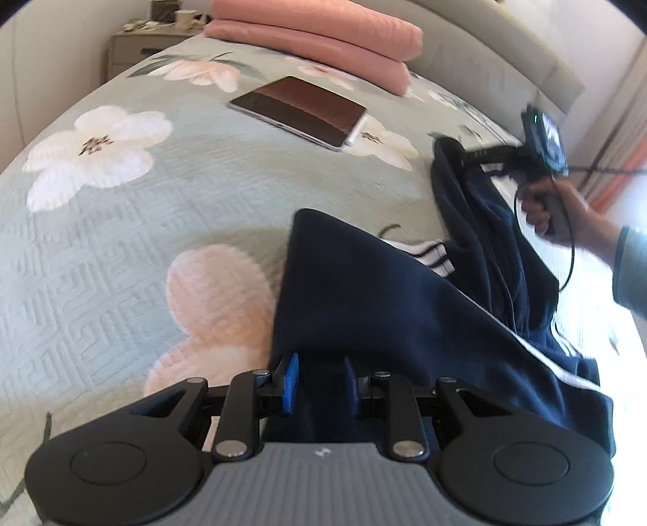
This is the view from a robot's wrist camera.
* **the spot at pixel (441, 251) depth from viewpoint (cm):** 29.5
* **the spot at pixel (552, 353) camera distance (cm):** 27.2
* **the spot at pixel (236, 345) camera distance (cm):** 19.0
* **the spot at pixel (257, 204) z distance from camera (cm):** 26.9
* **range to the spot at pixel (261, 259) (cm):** 23.6
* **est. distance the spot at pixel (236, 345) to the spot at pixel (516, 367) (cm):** 25.4
